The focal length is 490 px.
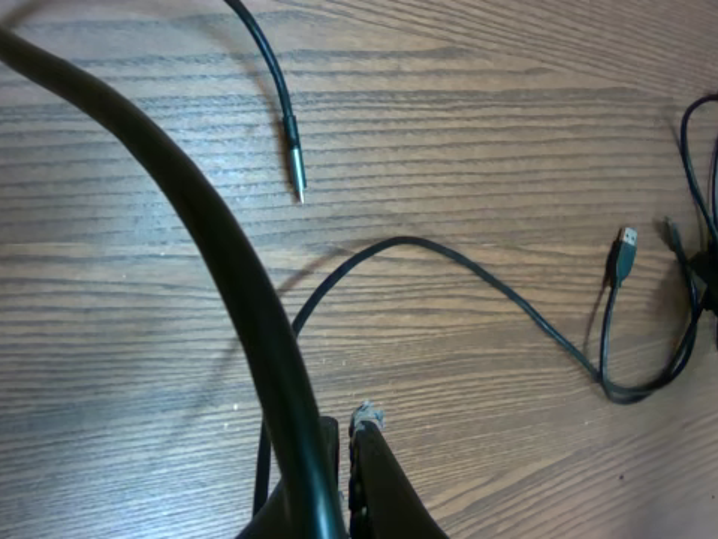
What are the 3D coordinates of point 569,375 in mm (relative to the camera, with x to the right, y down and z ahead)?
(159, 80, 369)

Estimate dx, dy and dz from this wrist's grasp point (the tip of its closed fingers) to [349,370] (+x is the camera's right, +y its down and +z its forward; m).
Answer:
(-0.003, 0.024, 0.184)

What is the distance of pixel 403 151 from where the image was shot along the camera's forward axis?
280mm

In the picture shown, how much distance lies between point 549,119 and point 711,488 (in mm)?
425

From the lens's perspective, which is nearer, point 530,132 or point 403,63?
point 403,63

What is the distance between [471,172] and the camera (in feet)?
1.000

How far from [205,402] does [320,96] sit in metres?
0.167

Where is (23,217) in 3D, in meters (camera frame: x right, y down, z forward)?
(-0.140, -0.022, 0.198)

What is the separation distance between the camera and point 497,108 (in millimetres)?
309

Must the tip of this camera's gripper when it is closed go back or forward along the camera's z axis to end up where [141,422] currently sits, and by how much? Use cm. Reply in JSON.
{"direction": "forward", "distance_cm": 13.4}

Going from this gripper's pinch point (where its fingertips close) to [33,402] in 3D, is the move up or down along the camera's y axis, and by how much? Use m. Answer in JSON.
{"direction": "down", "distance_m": 0.024}

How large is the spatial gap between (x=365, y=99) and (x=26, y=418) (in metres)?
0.224

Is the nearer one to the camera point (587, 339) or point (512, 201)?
point (512, 201)

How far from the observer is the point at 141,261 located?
221 mm

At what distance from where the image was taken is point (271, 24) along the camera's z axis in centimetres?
23.7

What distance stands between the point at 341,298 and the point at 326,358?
0.113ft

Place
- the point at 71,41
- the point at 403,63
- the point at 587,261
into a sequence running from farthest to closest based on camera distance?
the point at 587,261 → the point at 403,63 → the point at 71,41

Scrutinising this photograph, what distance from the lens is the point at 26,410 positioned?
0.206 meters

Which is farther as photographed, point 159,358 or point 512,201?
point 512,201

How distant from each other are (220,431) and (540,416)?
235mm

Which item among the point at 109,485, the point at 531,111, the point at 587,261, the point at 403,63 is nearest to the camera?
the point at 109,485

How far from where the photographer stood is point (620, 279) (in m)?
0.378

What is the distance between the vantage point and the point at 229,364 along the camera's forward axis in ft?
0.806

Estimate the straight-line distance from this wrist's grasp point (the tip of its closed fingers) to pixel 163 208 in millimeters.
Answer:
167

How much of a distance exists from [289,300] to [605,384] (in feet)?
0.917

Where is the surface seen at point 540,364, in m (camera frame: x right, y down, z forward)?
(0.132, 0.069, 0.353)

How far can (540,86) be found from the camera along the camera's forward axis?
32.4 centimetres
